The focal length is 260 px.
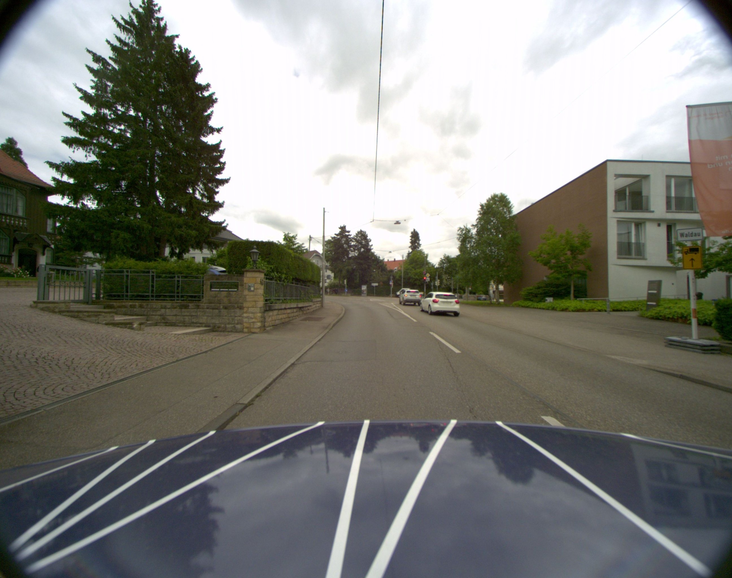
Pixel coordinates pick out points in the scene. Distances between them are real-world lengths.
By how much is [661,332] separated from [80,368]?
16.7 m

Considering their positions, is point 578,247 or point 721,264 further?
point 578,247

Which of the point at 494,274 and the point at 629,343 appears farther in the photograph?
the point at 494,274

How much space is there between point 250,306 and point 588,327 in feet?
44.6

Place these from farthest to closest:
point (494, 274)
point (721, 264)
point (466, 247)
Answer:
point (466, 247)
point (494, 274)
point (721, 264)

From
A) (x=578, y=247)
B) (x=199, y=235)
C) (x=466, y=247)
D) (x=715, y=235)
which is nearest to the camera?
(x=715, y=235)

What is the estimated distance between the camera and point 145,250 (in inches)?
795

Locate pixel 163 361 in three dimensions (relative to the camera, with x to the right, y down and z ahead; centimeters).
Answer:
(-438, 150, 552)

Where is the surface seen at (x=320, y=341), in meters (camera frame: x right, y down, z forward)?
(-1.57, 1.66, 8.55)

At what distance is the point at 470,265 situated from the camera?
2604 cm

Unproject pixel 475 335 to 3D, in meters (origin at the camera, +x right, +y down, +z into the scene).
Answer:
(3.90, 1.57, 9.30)

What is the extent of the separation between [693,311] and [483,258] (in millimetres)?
14437

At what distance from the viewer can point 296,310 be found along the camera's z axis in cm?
1261

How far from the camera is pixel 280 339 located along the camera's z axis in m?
8.60

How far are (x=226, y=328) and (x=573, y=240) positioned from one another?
68.6 feet

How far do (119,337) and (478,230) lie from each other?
26704 mm

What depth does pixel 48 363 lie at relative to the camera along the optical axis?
4.61m

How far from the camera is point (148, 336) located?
24.3 ft

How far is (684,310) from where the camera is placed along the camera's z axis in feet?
35.3

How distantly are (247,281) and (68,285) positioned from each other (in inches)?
212

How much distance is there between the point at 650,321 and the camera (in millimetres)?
11422

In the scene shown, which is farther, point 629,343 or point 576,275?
point 576,275

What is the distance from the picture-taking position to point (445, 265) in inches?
2700
